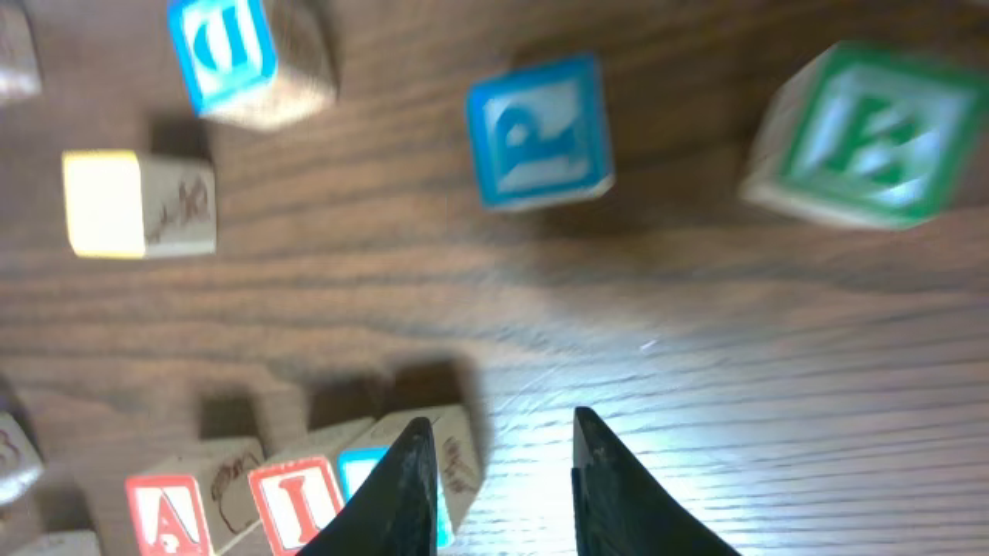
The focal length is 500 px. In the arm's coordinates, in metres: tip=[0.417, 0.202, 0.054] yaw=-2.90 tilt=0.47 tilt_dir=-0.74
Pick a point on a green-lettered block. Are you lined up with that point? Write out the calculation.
Green-lettered block: pixel (870, 132)
Going straight down, the gripper lands at: (544, 381)
Error right in the image ≈ 0.072 m
Error up in the image ≈ 0.065 m
Image right, in the arm's axes = (cos(yaw), sin(yaw)) = (cos(-2.90), sin(-2.90)) = (-0.971, -0.239)
Image up, in the arm's axes = (-sin(yaw), cos(yaw)) = (0.239, -0.971)
Move = error right × image right + error up × image up = 0.072 × (-0.971, -0.239) + 0.065 × (0.239, -0.971) = (-0.054, -0.080) m
Goal = tip + move = (0.417, 0.202) + (-0.054, -0.080) = (0.363, 0.122) m
Length of the move = √((-0.054)² + (-0.080)²) = 0.097 m
Lined up (within 0.02 m)? 0.097 ≥ 0.02, so no
